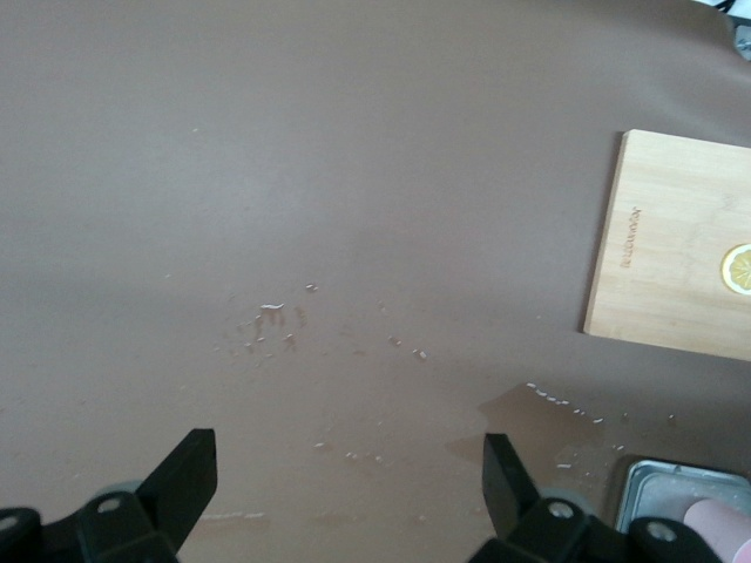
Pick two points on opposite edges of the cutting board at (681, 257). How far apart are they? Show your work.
Physical size ~ 24.1 cm
Endpoints: (667, 346), (700, 141)
Apparent size = sqrt((700 - 667)**2 + (346 - 141)**2) = 208 px
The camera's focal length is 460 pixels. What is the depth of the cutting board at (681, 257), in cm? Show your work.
Depth = focal length * physical size / apparent size = 460 * 24.1 / 208 = 53.3 cm
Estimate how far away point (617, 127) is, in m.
0.53
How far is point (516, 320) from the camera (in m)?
0.55
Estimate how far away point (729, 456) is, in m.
0.56
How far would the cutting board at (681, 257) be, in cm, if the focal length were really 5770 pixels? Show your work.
Depth = focal length * physical size / apparent size = 5770 * 24.1 / 208 = 668.5 cm
